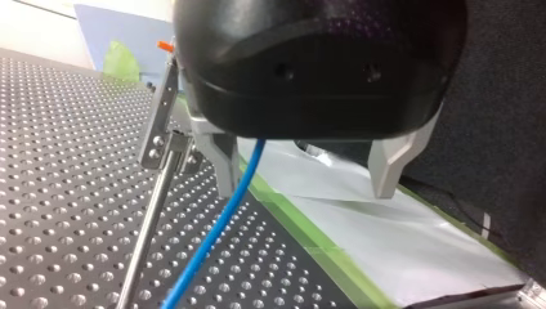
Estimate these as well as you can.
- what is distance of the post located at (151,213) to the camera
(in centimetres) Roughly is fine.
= 21
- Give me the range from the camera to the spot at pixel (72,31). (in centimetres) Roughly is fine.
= 79
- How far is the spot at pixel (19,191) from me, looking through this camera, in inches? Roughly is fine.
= 12
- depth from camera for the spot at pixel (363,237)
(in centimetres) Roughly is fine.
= 48
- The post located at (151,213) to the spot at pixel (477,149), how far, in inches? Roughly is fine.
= 29
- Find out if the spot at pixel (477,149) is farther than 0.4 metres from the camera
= Yes
